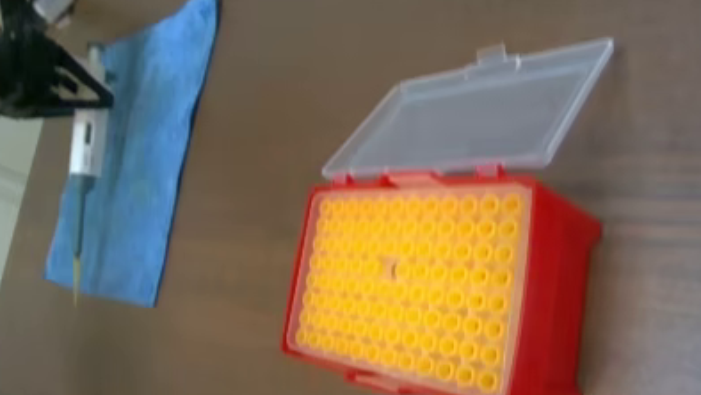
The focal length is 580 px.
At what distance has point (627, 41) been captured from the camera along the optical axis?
0.266 meters

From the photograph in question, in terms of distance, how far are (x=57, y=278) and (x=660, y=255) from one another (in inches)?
25.32

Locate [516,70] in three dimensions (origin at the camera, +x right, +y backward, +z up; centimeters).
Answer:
(8.1, -29.4, 6.2)

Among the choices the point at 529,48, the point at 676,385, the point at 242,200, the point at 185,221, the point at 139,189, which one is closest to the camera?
the point at 676,385

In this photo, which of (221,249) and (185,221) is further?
(185,221)

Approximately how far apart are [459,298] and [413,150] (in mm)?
121

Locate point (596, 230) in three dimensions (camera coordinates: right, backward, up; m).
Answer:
(0.101, -0.246, -0.014)

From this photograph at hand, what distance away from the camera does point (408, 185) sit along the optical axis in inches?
10.05

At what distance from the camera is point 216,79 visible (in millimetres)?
521

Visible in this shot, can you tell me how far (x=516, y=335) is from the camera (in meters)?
0.199

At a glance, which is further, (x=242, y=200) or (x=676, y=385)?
(x=242, y=200)

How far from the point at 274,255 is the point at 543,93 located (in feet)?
0.663

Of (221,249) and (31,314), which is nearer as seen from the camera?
(221,249)

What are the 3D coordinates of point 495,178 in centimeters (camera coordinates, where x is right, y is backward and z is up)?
(5.4, -22.2, 0.7)

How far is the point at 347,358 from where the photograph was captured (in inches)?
9.90

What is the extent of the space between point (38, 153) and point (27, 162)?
86.1cm

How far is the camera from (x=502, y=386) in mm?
198

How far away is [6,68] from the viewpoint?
52.2cm

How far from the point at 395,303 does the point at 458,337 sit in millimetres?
32

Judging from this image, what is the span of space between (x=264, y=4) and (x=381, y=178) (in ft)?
0.958

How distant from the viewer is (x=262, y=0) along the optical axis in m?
0.499

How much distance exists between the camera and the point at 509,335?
0.202m

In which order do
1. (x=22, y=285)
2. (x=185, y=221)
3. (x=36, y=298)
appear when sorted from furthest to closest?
(x=22, y=285)
(x=36, y=298)
(x=185, y=221)
